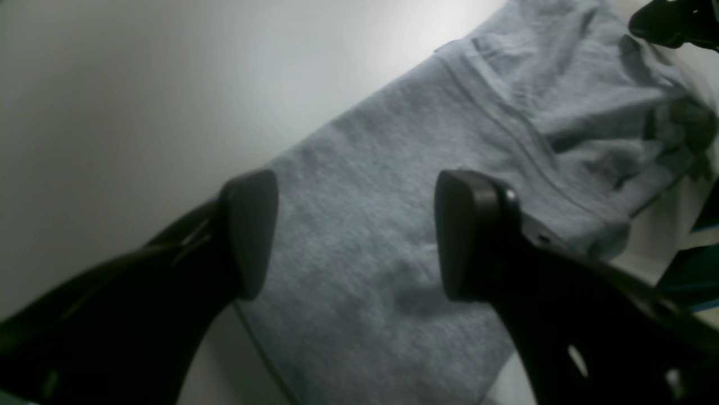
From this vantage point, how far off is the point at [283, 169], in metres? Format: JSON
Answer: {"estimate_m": 0.206}
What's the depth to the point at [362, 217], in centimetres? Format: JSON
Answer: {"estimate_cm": 20.1}
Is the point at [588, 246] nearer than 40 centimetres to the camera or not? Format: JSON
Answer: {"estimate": true}
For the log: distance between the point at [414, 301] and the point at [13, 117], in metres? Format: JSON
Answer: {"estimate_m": 0.302}
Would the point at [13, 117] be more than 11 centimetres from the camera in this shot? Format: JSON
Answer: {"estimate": true}
